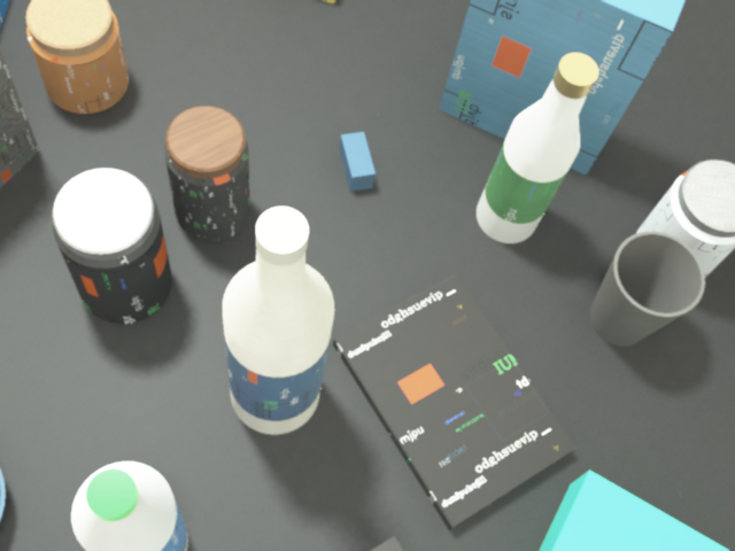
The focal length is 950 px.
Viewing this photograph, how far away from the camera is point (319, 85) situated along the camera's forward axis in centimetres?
95.4

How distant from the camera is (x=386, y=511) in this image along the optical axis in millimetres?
783

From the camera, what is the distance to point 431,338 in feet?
2.735

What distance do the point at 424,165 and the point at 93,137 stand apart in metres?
0.316

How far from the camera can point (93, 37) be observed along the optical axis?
32.63 inches

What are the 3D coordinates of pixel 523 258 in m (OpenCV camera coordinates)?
(0.148, -0.016, 0.895)

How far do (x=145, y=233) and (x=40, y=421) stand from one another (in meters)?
0.195

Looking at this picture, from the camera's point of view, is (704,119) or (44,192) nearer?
(44,192)

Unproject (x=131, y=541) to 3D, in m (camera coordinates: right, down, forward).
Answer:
(-0.151, 0.170, 0.611)

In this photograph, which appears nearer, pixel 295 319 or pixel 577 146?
pixel 295 319

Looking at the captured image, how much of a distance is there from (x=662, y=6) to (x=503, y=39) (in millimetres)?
141

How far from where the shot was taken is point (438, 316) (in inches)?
33.20

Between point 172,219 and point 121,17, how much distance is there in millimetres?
238

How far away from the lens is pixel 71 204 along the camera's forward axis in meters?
0.718

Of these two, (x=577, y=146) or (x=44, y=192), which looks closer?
(x=577, y=146)

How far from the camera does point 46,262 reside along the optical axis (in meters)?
0.845

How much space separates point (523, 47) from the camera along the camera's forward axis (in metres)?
0.829

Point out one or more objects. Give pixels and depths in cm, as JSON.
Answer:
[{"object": "jar", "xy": [208, 172], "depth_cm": 76.0}, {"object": "cup", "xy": [650, 282], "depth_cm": 85.6}, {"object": "bottle", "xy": [536, 154], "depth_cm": 76.9}]
